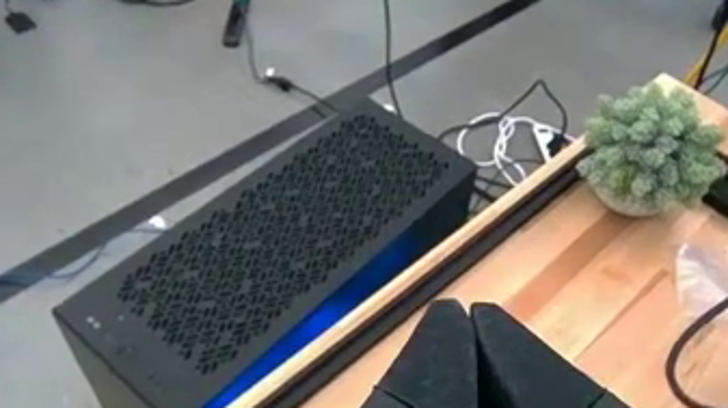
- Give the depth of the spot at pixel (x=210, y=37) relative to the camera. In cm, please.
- 228.3 centimeters
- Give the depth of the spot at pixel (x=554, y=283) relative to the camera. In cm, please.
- 72.0 centimeters
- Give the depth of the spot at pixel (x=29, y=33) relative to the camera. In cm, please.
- 225.2 centimeters
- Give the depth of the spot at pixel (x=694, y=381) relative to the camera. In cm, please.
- 65.0 centimeters
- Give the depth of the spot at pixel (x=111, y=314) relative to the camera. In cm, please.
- 91.0 centimeters
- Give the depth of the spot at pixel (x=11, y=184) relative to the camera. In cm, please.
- 182.2 centimeters
